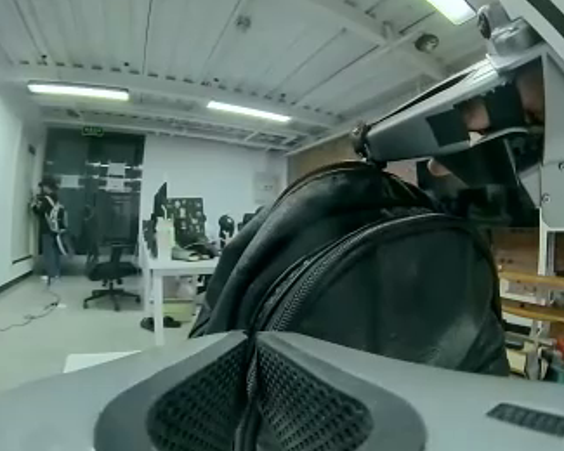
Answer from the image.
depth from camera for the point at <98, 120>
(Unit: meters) ~3.4 m
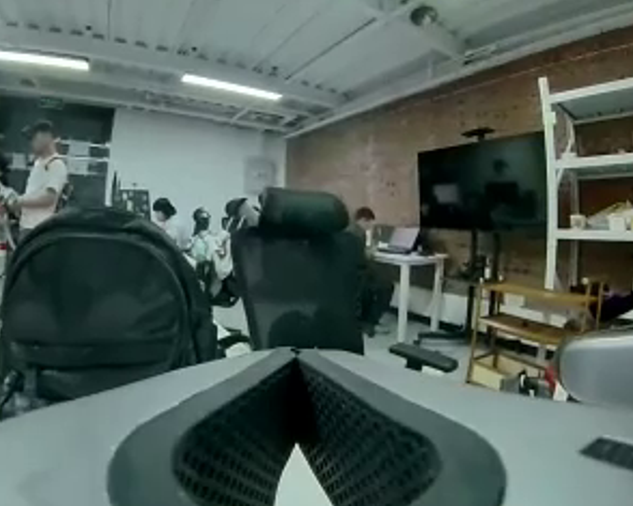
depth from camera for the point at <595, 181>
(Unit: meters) ~2.0 m
